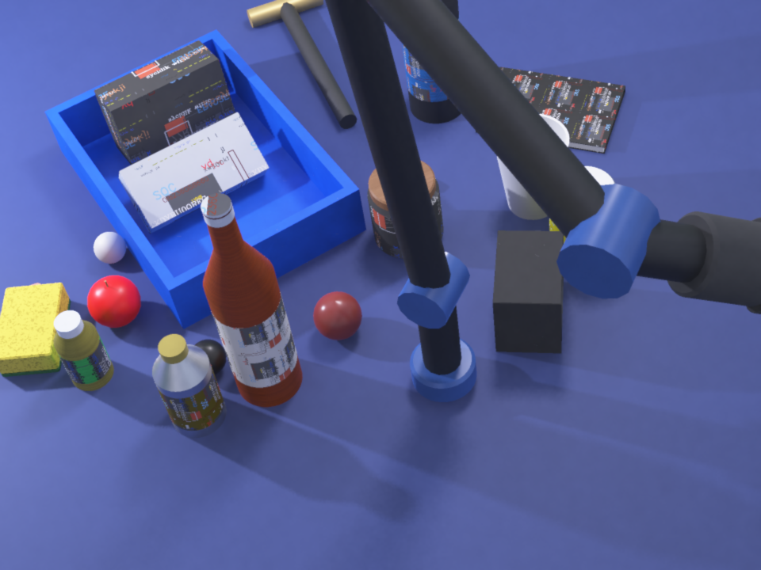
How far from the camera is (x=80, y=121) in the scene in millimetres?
1739

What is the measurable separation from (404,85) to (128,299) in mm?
508

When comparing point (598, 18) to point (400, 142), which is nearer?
point (400, 142)

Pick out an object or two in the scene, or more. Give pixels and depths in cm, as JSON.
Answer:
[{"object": "bottle", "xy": [82, 351], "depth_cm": 145.4}]

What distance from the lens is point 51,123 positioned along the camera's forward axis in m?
1.710

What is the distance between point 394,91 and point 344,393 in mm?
451

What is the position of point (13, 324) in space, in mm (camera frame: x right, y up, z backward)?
(-437, -48, -1537)

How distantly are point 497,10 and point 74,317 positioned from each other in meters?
0.784

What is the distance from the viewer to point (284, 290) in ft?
5.159

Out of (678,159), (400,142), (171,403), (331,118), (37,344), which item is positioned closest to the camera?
(400,142)

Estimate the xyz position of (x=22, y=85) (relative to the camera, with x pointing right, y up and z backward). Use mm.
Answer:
(-518, 290, -1868)

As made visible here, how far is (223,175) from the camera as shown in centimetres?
164.6

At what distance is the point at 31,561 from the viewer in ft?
4.514

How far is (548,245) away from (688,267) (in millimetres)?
523

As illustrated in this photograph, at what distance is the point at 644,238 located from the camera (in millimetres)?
906

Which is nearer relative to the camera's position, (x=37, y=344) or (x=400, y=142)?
(x=400, y=142)

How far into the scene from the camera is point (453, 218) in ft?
5.301

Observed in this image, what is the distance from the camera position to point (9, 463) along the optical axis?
1.458 m
